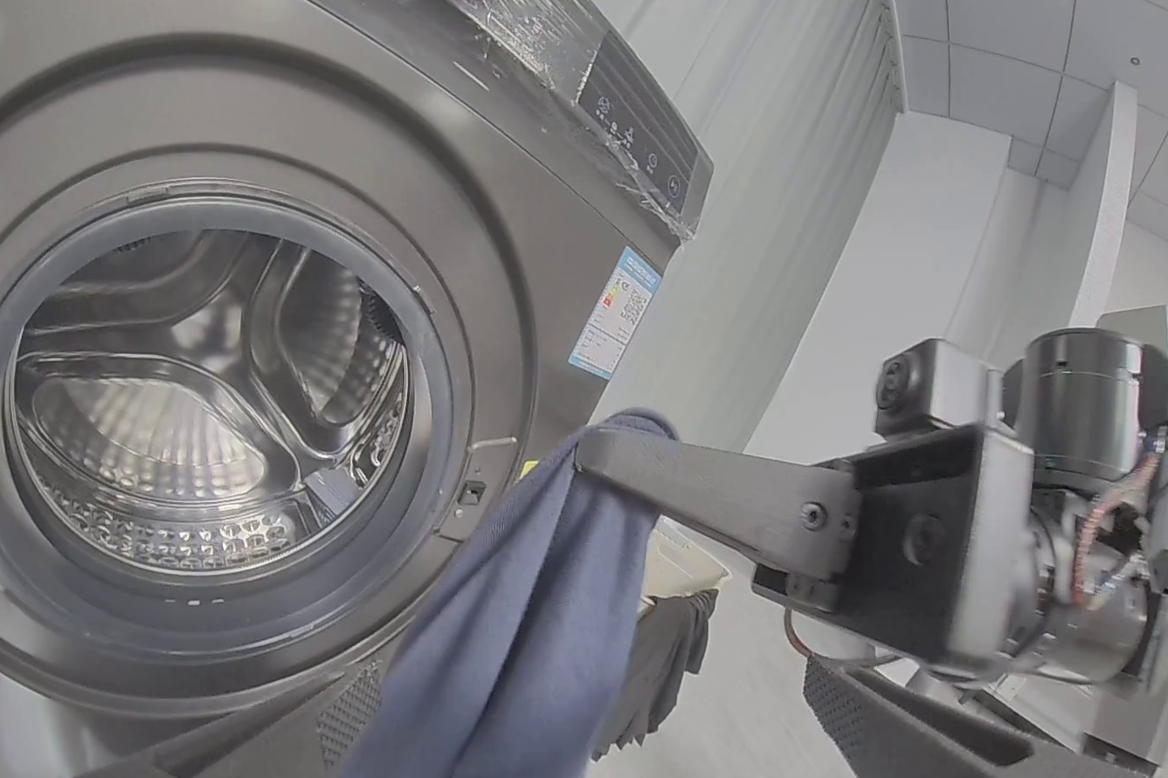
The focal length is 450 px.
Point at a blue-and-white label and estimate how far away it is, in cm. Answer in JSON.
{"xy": [632, 283], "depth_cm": 39.3}
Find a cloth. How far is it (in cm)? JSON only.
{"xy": [667, 646], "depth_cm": 62.2}
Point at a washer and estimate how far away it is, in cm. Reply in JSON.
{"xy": [260, 171], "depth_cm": 17.7}
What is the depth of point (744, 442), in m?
2.40
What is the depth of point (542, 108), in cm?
24.8
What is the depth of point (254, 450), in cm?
50.1
